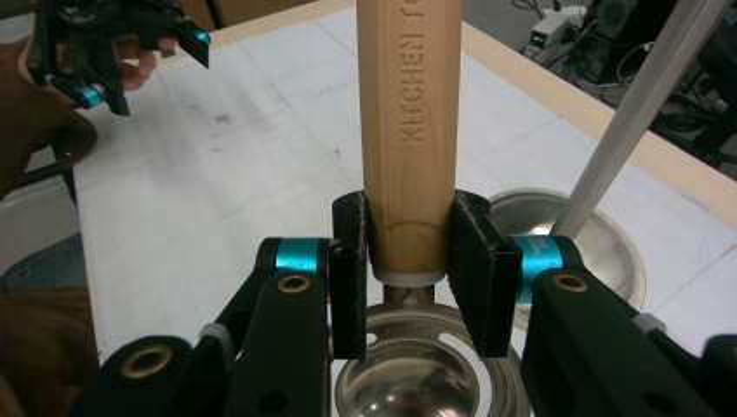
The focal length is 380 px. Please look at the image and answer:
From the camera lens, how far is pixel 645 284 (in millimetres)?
301

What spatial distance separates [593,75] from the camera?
5.004ft

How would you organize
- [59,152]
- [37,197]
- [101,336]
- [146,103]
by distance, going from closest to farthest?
[101,336] → [59,152] → [146,103] → [37,197]

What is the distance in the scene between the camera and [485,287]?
7.5 centimetres

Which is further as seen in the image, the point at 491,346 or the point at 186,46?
the point at 186,46

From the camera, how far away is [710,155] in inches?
42.47

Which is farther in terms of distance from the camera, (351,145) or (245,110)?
(245,110)

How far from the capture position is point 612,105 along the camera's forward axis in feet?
4.790

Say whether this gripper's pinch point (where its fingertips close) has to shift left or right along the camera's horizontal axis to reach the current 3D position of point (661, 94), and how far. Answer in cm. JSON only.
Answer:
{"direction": "right", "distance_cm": 14.1}

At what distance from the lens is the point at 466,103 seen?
1.493 ft

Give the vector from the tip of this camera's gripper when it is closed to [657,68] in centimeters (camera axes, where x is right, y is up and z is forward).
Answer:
(13.3, 7.5, 7.1)

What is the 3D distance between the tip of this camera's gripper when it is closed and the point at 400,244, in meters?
0.015

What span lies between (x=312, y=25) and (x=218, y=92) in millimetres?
203

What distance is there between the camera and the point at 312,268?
0.254 feet

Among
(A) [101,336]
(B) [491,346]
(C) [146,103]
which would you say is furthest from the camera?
(C) [146,103]

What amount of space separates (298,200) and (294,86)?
19.8cm

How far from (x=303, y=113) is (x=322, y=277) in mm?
408

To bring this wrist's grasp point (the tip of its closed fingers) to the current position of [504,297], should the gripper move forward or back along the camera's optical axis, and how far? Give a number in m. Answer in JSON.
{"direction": "back", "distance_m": 0.038}

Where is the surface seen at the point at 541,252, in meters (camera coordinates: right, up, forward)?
(0.036, -0.009, 0.077)

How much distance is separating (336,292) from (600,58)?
1772mm

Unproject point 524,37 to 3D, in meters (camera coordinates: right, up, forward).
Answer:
(0.732, 0.801, 1.763)

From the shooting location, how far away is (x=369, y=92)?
3.55 inches

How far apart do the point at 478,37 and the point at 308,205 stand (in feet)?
1.320

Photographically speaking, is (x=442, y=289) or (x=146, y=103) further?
(x=146, y=103)

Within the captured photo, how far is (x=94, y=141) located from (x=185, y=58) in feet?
0.625

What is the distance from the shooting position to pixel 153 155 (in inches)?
16.58

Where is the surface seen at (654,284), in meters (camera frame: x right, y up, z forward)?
(0.231, -0.061, 0.302)
